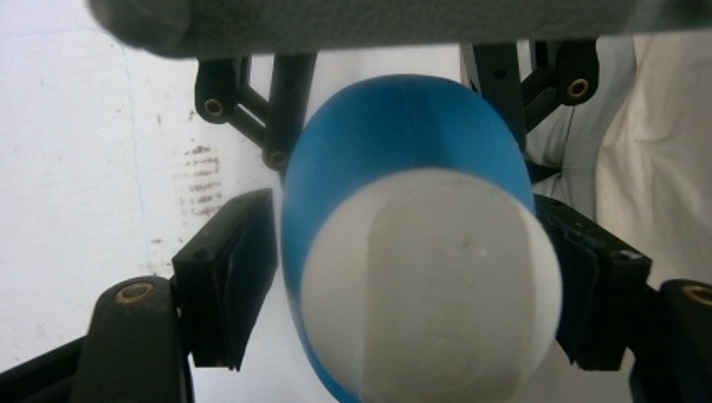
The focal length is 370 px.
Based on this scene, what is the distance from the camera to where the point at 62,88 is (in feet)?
1.095

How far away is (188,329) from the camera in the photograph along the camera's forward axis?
2.78 inches

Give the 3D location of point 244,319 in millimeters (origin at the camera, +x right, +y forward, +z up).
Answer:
(-25, 81, -26)

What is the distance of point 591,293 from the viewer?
0.237ft

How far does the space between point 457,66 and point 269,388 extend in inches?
13.60

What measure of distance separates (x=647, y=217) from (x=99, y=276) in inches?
21.97

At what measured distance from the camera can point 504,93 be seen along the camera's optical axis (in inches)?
3.13

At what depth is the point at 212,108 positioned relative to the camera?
9.6 cm

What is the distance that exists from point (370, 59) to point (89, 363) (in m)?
0.316

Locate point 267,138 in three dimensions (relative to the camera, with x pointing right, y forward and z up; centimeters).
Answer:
(-2.1, 8.8, 1.5)

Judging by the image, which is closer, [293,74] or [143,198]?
[293,74]

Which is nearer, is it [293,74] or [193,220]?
[293,74]

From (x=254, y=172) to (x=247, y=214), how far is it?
0.831ft

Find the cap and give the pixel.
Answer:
(429, 284)

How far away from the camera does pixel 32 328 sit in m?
0.348

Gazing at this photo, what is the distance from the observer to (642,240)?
1.278 ft

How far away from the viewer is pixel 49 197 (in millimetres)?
340
